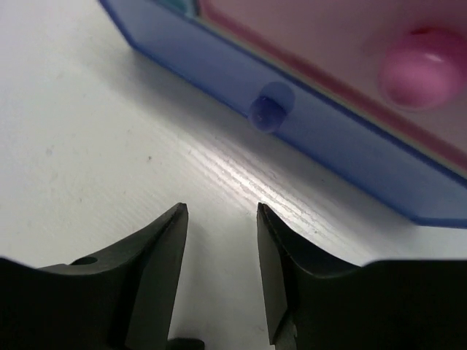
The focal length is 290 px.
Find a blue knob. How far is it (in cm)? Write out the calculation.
Position in the image: (266, 116)
Edges: (251, 106), (280, 124)
Span in pixels = √((280 - 251)² + (124 - 106)²) = 34 px
Physical span ≈ 1.8 cm
Distance from the camera = focal length × physical span / span in pixels = 290 × 1.8 / 34 = 15.4 cm
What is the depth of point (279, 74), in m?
0.112
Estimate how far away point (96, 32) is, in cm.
20.4
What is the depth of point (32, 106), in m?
0.198
